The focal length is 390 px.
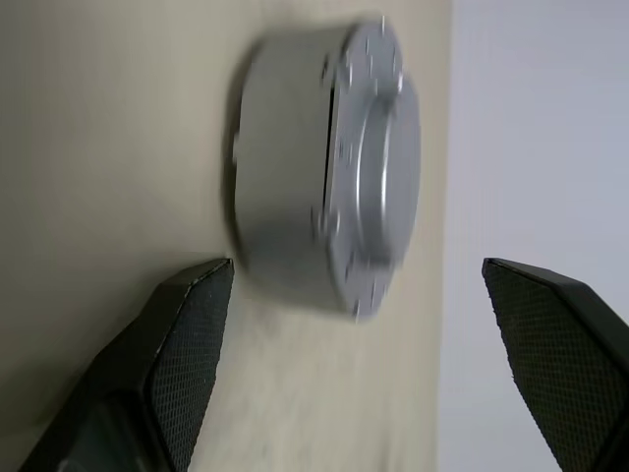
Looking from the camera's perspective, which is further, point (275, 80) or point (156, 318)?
point (275, 80)

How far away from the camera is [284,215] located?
0.095 meters

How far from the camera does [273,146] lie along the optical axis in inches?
3.75

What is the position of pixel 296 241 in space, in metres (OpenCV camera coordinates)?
(-0.005, 0.001, 0.097)

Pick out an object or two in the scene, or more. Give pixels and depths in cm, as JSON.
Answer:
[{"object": "lid", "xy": [369, 177], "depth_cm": 10.1}]

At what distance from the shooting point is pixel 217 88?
10.3cm

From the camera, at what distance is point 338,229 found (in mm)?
94

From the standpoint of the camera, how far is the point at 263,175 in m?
0.097

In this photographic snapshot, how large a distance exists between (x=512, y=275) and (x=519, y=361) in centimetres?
1.9

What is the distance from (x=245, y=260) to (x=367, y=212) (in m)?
0.041

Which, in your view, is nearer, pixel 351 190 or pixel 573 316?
pixel 573 316

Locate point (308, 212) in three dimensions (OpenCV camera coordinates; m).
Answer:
(-0.002, -0.006, 0.092)

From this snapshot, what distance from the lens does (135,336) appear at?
0.206 feet

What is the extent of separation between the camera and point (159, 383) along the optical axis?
6.0cm

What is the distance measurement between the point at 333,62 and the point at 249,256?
0.055 meters

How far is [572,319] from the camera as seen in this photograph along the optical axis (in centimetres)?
6.6

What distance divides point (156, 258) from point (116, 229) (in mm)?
12
